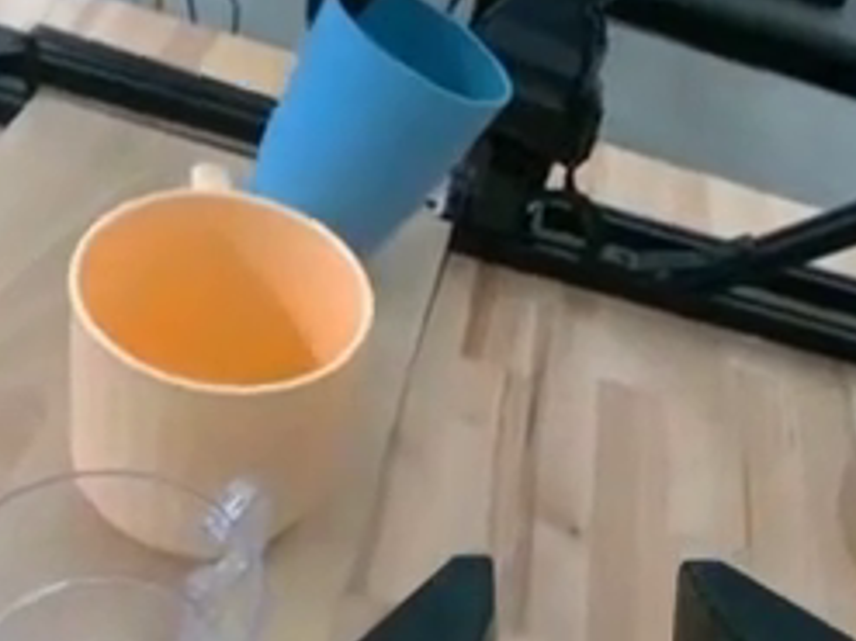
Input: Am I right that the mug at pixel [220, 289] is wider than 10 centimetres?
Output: no
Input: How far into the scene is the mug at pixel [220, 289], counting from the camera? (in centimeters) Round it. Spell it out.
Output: thirty-six centimetres
